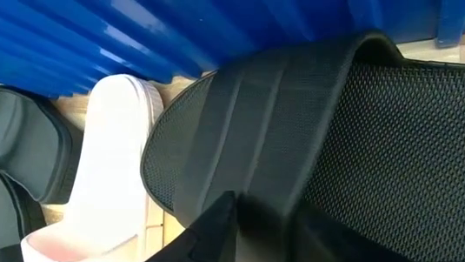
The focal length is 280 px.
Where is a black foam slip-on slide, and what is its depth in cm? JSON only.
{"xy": [24, 140], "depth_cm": 32.2}
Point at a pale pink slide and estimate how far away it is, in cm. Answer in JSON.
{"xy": [99, 234], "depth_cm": 20.5}
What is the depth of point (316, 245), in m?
0.068
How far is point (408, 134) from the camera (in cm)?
12.4
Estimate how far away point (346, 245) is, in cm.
6.4
